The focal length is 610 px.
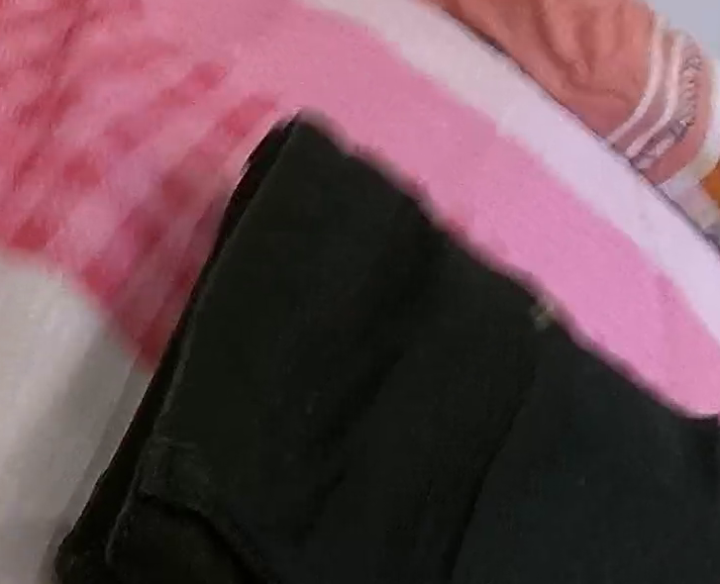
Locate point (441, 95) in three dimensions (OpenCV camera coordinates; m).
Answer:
(0.055, -0.124, 0.369)

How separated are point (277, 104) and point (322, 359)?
0.529 ft

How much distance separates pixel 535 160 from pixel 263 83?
0.197m

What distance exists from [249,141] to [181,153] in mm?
38

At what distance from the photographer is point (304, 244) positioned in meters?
0.158

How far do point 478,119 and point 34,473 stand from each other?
33.3 cm

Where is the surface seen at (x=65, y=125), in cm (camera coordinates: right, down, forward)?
(-9.1, -5.9, 18.0)

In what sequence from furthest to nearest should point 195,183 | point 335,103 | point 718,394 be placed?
1. point 718,394
2. point 335,103
3. point 195,183

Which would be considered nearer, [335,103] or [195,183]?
[195,183]

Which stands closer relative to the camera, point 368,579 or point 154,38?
point 368,579

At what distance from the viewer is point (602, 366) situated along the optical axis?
23.3cm

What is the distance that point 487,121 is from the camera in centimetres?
38.4

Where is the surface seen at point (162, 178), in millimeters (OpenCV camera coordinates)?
(-63, -39, 193)

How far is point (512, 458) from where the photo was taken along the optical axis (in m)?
0.175

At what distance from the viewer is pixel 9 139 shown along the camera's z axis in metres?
0.184

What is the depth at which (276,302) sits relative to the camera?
145 millimetres

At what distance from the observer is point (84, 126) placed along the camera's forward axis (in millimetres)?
181

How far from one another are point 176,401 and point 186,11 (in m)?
0.241

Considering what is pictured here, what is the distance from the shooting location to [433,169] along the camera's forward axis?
30.6cm

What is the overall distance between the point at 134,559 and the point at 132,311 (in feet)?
0.272

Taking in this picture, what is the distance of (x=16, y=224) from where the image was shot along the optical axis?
6.26 inches

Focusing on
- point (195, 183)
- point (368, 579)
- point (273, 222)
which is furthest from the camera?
point (195, 183)

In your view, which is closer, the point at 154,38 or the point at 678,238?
the point at 154,38
